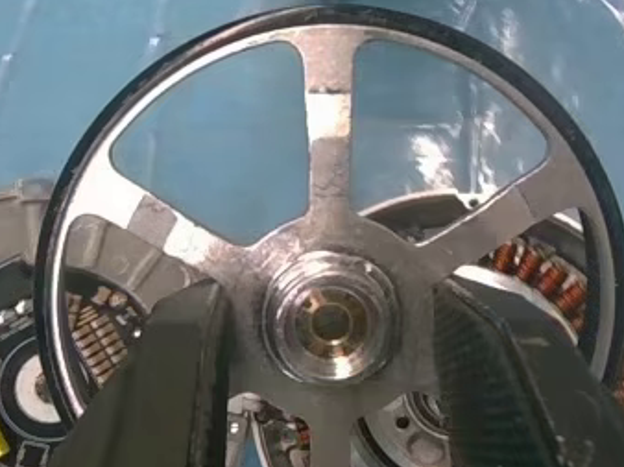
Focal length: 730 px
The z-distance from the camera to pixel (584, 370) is 3.0 inches.
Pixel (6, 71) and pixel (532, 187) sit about 8.6 inches from each other.
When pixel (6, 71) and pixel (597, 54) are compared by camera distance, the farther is pixel (6, 71).
